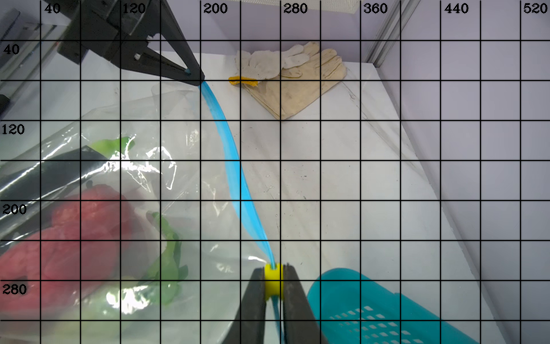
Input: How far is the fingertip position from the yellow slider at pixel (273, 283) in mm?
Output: 12
